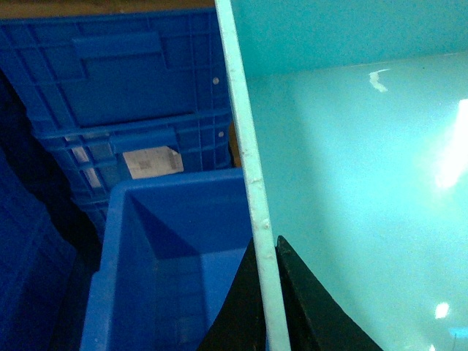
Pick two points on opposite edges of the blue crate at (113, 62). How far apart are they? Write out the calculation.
True size ≈ 14.5 cm
Edges: (111, 15), (116, 122)
Apparent size = √((116 − 111)² + (122 − 15)²) = 107 px
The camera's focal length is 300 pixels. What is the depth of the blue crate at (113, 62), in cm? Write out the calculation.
Distance from the camera = focal length × true size ÷ apparent size = 300 × 14.5 ÷ 107 = 40.7 cm
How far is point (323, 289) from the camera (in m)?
0.074
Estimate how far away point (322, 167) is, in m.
0.169
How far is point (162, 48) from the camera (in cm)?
37.5
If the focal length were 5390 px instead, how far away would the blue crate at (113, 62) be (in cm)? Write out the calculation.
Distance from the camera = focal length × true size ÷ apparent size = 5390 × 14.5 ÷ 107 = 730.4 cm
